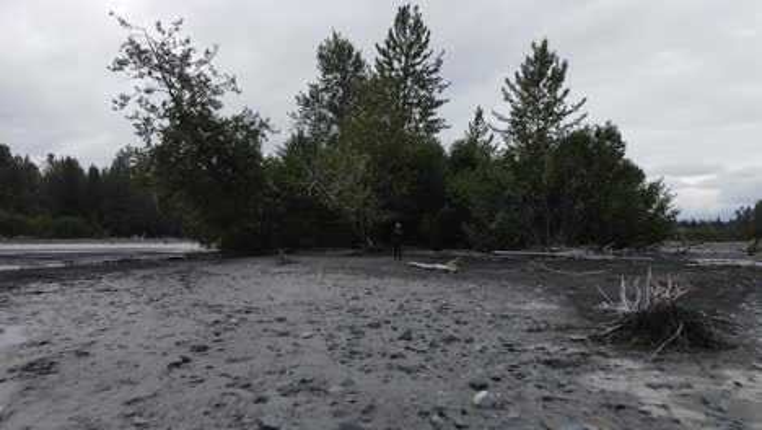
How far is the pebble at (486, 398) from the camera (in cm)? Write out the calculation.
Edges: (472, 400), (498, 400)
True size ≈ 24.6 cm
Size in the image = 498 - 472 = 26 px
Focal length ≈ 570 px
Depth = focal length × true size / size in the image = 570 × 24.6 / 26 = 539.3 cm
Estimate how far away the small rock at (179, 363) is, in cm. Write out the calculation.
Edges: (167, 368), (189, 357)
True size ≈ 29.9 cm
Size in the image = √((189 - 167)² + (368 - 357)²) = 25 px
Depth = focal length × true size / size in the image = 570 × 29.9 / 25 = 681.7 cm
